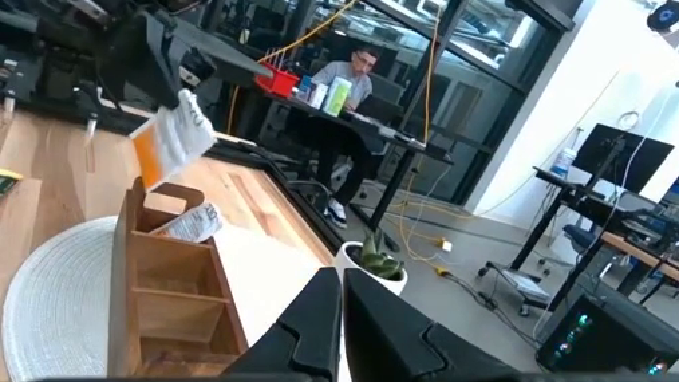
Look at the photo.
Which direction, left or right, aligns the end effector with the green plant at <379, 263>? right
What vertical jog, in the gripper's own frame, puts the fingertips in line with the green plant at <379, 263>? down: 5.7 inches
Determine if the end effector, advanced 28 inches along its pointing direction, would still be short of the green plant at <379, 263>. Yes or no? no
